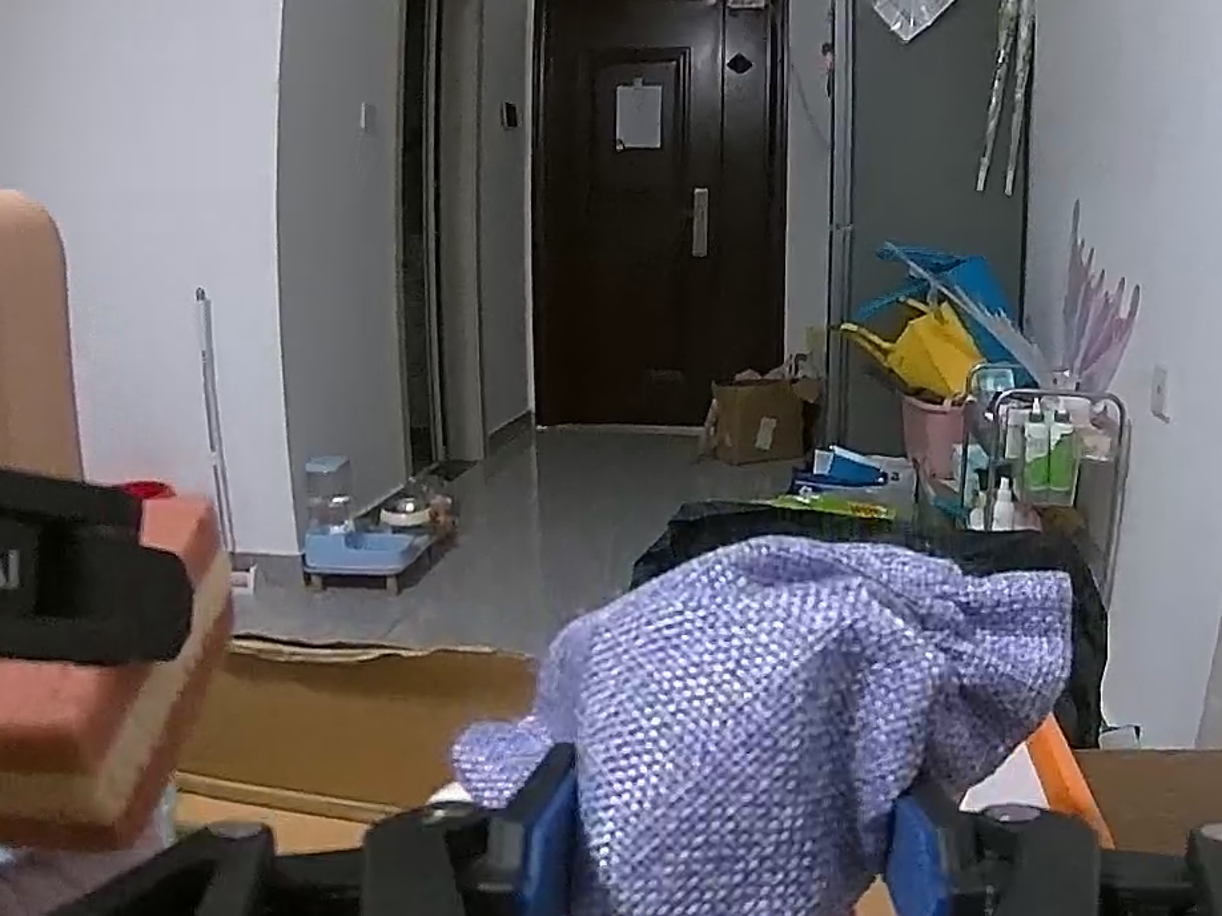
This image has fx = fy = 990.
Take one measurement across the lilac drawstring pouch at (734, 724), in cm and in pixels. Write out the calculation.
True span ≈ 5.2 cm
Edge pixels: (632, 593), (864, 890)
Span in pixels = √((864 − 632)² + (890 − 593)²) = 377 px
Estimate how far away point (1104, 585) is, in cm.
179.2
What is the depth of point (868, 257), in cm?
263.8
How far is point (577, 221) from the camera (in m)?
4.397
